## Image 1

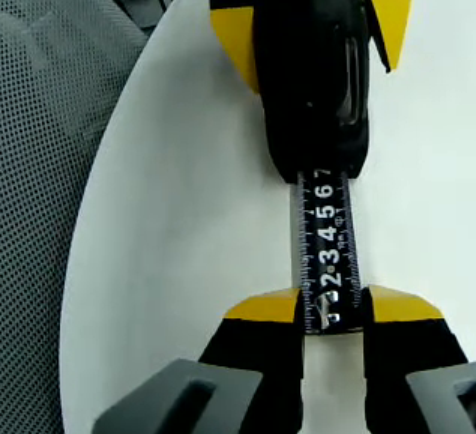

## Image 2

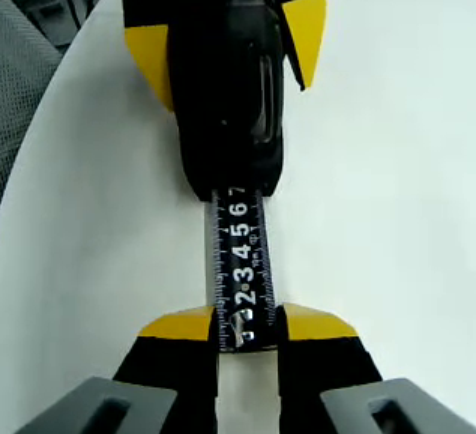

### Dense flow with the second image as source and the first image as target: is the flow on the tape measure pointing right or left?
right

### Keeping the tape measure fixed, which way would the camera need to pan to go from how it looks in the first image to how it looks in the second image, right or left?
right

